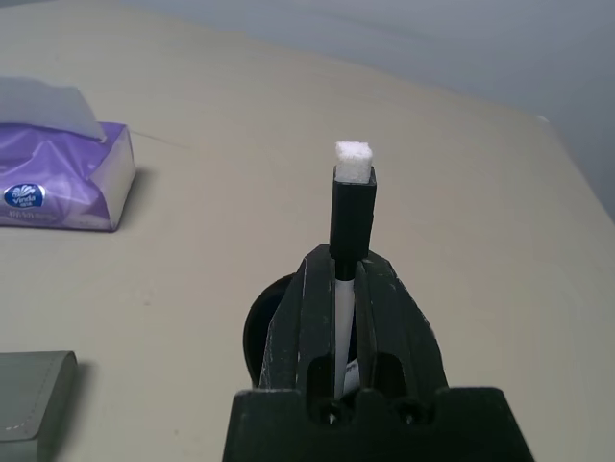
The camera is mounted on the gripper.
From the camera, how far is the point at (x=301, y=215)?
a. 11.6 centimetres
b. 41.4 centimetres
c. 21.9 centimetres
b
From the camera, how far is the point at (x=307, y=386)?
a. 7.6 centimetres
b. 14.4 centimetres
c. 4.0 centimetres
a
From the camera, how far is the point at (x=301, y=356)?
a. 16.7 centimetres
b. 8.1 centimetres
b
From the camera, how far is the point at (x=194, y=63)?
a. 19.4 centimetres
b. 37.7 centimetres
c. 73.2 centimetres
c
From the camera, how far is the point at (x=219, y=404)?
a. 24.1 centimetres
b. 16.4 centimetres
a
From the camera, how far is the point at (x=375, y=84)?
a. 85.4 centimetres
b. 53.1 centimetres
a
